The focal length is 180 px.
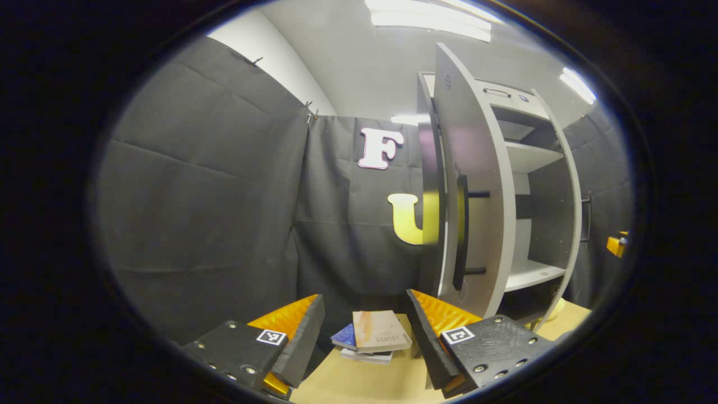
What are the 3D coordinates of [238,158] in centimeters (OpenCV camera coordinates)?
(-49.8, -21.9, 60.1)

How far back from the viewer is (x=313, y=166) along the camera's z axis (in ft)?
3.32

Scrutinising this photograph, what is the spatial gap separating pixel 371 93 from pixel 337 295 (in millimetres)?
2979

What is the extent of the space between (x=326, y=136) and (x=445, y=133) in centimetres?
89.6

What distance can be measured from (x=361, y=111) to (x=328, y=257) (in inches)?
119.62

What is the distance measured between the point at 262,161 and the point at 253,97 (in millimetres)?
397

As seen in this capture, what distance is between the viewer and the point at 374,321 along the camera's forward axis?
0.57m

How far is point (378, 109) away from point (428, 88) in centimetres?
281.6

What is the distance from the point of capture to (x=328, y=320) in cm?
83.4

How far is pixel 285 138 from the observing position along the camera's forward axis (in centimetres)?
89.4

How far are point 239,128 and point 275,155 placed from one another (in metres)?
0.26

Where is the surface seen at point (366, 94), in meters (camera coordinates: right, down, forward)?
(0.116, -2.012, 2.371)

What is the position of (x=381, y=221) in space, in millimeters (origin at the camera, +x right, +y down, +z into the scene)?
(121, 97, 935)

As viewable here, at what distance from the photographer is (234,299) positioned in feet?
1.62

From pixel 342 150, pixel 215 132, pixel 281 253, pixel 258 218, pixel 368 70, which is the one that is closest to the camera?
pixel 215 132

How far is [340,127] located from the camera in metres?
1.13

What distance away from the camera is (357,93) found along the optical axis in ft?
7.71

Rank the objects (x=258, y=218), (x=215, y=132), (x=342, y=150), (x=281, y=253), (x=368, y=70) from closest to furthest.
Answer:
(x=215, y=132) → (x=258, y=218) → (x=281, y=253) → (x=342, y=150) → (x=368, y=70)

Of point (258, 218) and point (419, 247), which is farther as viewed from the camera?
point (419, 247)

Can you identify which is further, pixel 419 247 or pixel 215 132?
pixel 419 247

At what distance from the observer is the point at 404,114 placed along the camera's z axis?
9.287ft

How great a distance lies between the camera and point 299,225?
2.988 ft

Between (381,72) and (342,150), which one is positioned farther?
(381,72)
